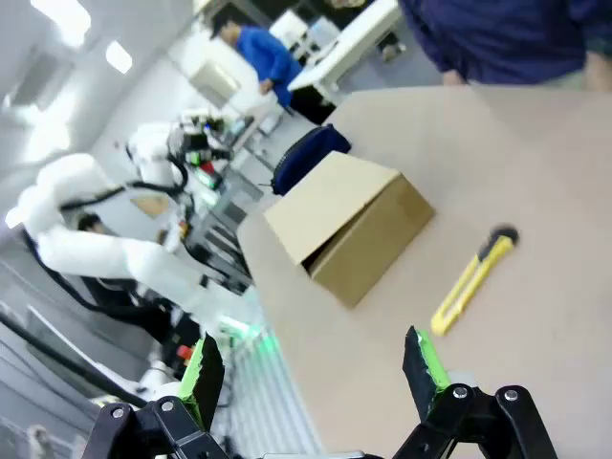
Camera-to-spot at pixel (302, 244) range? No need to be exact. Reply in plain English.
From where the picture was taken, the spot at pixel (302, 244) is about 47 centimeters away.
Which lies at the greater depth: the spot at pixel (479, 399) or the spot at pixel (287, 422)? Reply in plain English.
Out of the spot at pixel (479, 399) and the spot at pixel (287, 422), the one further from the camera is the spot at pixel (287, 422).
Distance of the spot at pixel (115, 418) from the lens? No need to be exact. Reply in plain English.
The depth of the spot at pixel (115, 418) is 9 centimeters.
depth of the spot at pixel (478, 130)
No need to be exact. Reply in plain English.
The spot at pixel (478, 130) is at a depth of 49 centimeters.
